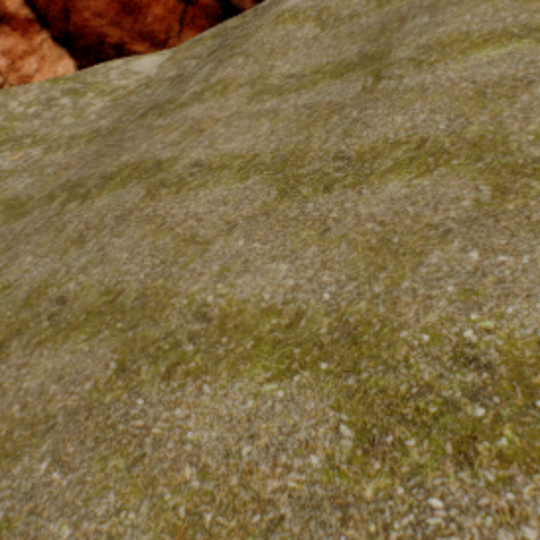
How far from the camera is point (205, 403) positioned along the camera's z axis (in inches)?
221

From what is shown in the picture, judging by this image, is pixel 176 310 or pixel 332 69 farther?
pixel 332 69

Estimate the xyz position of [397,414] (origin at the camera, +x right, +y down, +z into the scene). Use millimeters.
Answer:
(909, 981, 4622)

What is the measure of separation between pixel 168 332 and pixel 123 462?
5.34ft

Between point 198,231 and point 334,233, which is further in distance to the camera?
point 198,231

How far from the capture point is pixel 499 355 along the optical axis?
4582 mm

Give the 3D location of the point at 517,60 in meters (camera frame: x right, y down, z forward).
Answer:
(3.47, -2.95, 8.31)

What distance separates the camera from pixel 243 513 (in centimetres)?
456

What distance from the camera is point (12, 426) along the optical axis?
274 inches

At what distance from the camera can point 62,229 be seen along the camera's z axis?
1146 cm

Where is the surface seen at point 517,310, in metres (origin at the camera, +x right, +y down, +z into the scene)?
(1.90, 0.28, 4.84)

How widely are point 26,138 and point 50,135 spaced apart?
1.02 m

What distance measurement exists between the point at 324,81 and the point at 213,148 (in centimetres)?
237

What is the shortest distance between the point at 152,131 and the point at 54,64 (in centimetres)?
1230

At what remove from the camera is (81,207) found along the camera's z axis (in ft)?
38.9

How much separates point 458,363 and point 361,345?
2.88 feet

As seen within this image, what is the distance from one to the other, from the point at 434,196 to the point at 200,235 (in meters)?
3.22

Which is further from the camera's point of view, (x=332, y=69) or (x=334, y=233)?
(x=332, y=69)

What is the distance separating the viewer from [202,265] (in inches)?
304

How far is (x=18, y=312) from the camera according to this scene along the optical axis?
9461mm

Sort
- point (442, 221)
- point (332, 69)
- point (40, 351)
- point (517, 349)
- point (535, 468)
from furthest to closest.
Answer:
point (332, 69) → point (40, 351) → point (442, 221) → point (517, 349) → point (535, 468)

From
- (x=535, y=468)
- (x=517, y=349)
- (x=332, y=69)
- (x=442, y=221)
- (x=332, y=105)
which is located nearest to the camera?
(x=535, y=468)

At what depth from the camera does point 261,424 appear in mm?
5135
